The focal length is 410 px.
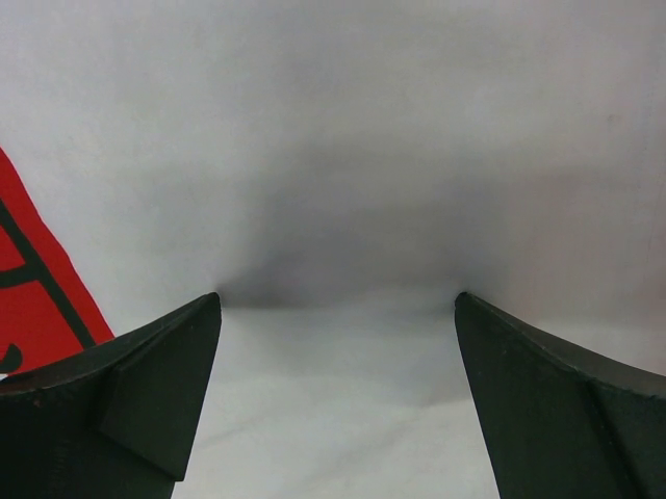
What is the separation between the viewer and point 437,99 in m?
0.117

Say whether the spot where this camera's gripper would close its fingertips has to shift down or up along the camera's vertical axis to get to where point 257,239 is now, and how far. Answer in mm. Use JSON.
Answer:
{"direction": "up", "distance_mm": 24}

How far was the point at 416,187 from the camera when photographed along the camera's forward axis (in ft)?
0.426

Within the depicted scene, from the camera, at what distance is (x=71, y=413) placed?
0.067 m

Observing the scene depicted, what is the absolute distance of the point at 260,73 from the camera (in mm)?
116

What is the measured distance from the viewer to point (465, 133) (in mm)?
121

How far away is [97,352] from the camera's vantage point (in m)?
0.090

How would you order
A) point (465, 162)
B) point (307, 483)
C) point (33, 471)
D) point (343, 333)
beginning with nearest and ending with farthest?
point (33, 471), point (465, 162), point (343, 333), point (307, 483)

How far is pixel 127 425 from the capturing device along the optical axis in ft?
0.276

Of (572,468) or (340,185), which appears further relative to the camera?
(340,185)

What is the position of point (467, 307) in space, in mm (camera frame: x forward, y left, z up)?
(136, -42, -17)

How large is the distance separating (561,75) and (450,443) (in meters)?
0.159

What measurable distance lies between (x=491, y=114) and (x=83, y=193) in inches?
5.26

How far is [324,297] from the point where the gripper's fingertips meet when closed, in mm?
6

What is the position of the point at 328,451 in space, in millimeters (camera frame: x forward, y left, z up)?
(198, 6, -95)

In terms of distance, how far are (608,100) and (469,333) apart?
0.260 ft

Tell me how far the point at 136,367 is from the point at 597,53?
13.9 cm

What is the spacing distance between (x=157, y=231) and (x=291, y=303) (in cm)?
5.4

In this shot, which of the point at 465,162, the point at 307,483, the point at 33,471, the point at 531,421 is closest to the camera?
the point at 33,471

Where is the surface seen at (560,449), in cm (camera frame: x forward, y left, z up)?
(7.9, -4.3, -3.8)

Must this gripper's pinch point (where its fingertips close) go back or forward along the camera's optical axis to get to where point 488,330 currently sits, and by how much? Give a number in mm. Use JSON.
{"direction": "back", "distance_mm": 33}

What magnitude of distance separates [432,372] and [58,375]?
13.2 cm

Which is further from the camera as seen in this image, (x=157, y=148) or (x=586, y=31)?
(x=157, y=148)

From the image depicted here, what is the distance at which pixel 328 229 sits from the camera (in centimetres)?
13.9

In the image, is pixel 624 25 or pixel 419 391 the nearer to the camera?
pixel 624 25

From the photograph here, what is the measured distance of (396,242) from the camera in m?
0.140

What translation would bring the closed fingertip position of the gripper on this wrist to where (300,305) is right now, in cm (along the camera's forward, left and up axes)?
(0.6, 1.4, -0.1)
